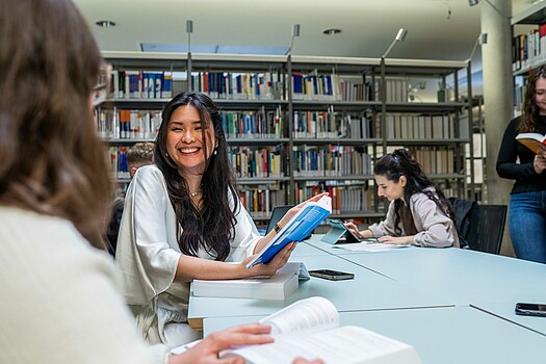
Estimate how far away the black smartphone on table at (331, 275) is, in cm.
160.6
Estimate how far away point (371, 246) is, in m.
2.490
